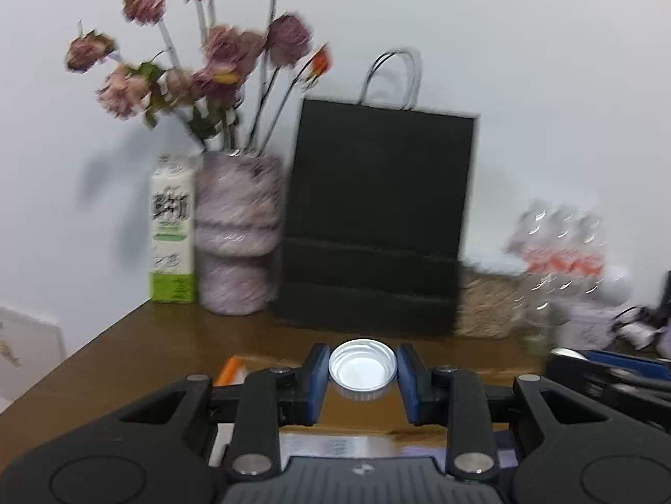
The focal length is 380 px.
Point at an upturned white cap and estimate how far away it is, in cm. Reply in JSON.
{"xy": [362, 373], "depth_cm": 14.0}
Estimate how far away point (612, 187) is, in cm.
61.6
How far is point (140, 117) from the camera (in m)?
0.58
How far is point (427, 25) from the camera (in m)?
0.55
